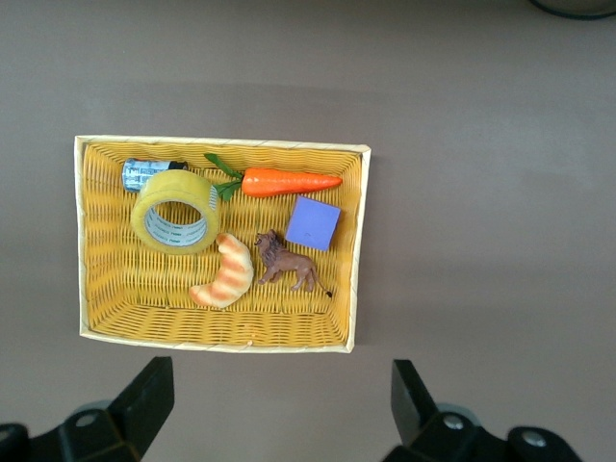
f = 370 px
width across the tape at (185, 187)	108 mm.
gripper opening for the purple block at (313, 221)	59 mm.
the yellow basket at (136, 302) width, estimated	373 mm.
